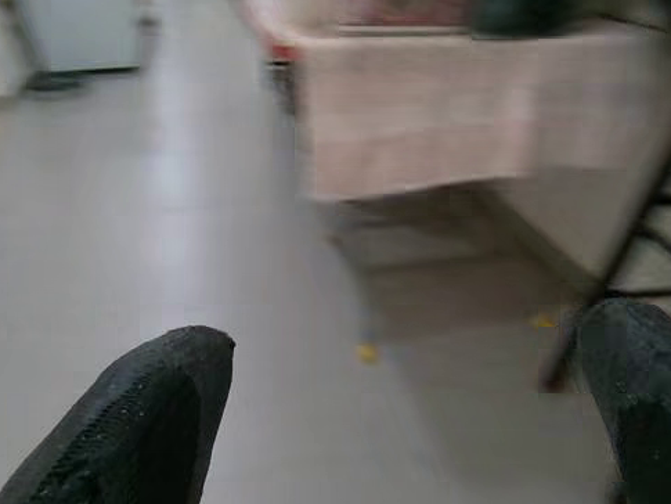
nearest pick (pixel (619, 450), pixel (569, 141)) ... pixel (619, 450)
depth to pixel (472, 100) (cm) ... 82.8
est. distance pixel (472, 100) to pixel (569, 141) (cm) ... 18.8
camera depth of pixel (428, 490) (cm) ... 90.5
depth to pixel (631, 479) (cm) ... 7.9
pixel (139, 414) z-depth (cm) ... 7.0
sensor-to-pixel (132, 377) distance (cm) ... 7.5
